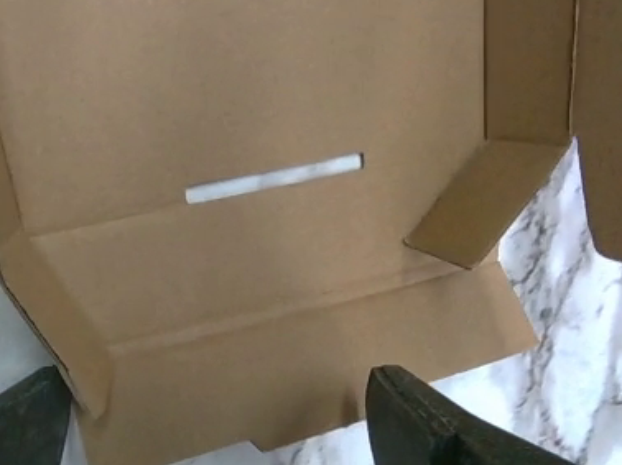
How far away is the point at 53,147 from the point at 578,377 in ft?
0.579

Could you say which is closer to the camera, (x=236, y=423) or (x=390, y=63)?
(x=236, y=423)

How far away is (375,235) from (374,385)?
0.153 feet

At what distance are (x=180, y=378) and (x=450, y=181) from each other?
3.60 inches

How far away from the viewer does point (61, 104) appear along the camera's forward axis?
142 mm

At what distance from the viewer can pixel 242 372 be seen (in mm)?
157

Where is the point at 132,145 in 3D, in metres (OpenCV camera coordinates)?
(-0.042, -0.020, 0.150)

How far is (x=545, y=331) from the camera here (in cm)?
21.0

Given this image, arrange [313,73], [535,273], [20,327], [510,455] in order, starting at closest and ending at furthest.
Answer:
[510,455], [20,327], [313,73], [535,273]

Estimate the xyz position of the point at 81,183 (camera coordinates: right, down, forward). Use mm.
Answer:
(-53, -11, 147)

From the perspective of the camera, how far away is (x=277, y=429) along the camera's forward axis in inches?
6.10

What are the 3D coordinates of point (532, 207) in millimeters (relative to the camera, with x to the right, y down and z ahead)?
(67, -7, 205)

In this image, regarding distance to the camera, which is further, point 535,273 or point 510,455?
point 535,273

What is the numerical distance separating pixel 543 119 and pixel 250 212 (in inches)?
3.05

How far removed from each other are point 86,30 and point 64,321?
0.064 metres

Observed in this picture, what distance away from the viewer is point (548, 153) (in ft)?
0.562

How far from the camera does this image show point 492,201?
0.171 metres

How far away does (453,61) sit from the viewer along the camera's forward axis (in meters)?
0.181

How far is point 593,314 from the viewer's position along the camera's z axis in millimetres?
218

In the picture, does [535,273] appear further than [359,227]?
Yes

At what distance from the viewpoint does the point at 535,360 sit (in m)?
0.209

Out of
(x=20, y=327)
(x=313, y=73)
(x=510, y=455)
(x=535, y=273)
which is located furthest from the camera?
(x=535, y=273)

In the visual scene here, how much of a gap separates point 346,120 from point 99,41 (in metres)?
0.064
